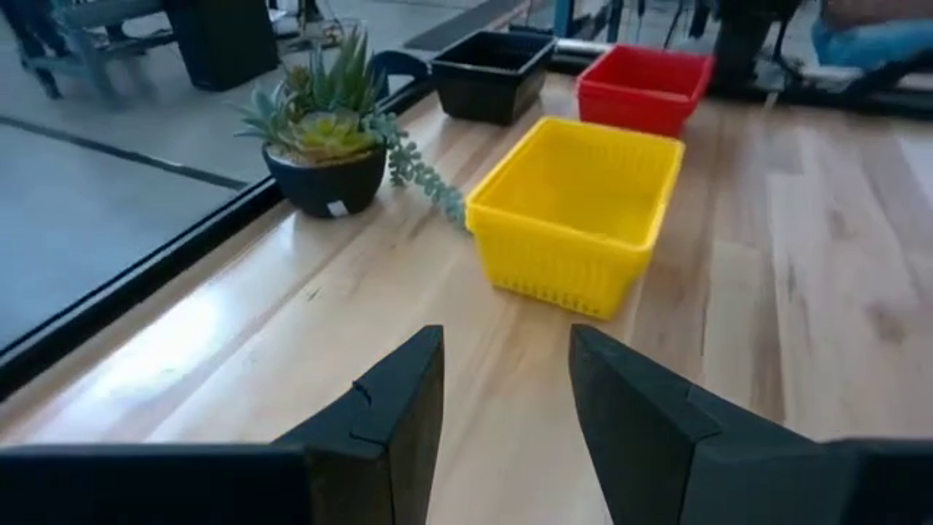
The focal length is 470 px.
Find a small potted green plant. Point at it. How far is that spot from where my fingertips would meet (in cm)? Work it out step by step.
Where the fingertips would meet: pixel (514, 349), depth ≈ 11.0 cm
Small potted green plant: pixel (318, 123), depth ≈ 36.2 cm
Forward = object depth - fingertip depth = 36.2 - 11.0 = 25.2 cm
Right of the fingertips ≈ -12.7 cm
Down from the fingertips ≈ -13.0 cm
Total distance = √(forward² + right² + down²) = √(25.2² + (-12.7)² + (-13.0)²) = 31.1 cm
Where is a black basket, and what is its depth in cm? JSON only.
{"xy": [484, 99], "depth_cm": 53.6}
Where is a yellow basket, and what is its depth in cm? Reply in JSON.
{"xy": [569, 203], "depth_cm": 41.0}
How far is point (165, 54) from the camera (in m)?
3.506
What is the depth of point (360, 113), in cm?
39.4
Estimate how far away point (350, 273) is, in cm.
35.0
